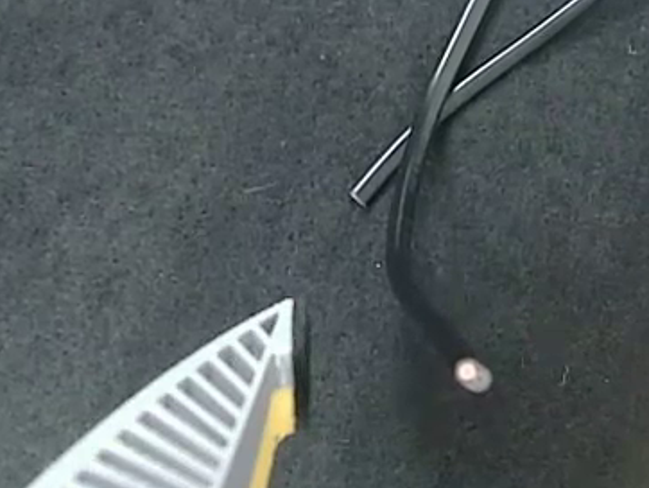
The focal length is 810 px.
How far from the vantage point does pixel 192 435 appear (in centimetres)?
10.1

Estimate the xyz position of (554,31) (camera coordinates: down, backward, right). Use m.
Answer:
(-0.048, -0.182, 0.052)

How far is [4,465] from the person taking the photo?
171mm

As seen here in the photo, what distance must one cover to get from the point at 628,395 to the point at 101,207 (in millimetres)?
121

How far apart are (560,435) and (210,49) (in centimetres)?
11.3

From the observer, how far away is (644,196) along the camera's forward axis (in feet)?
0.593

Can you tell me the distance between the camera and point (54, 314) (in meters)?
0.174

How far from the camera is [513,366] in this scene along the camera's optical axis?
17.7cm

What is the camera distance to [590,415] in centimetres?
17.7

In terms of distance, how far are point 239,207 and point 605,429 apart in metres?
0.092

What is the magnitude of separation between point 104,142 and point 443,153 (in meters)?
0.074

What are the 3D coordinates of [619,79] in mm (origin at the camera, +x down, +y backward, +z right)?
(-37, -182, 67)

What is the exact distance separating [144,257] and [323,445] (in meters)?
0.055

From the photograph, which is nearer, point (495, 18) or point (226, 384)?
point (226, 384)

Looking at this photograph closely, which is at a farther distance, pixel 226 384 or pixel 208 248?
pixel 208 248

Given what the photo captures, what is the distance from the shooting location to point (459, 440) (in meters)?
0.176

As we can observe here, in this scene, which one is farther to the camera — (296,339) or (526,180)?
(526,180)

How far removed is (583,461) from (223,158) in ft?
0.332

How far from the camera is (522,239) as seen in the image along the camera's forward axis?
0.179 m

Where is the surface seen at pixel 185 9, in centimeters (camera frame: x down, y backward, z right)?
(-5.2, -17.9, -3.1)

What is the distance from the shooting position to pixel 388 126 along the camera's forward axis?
0.180m
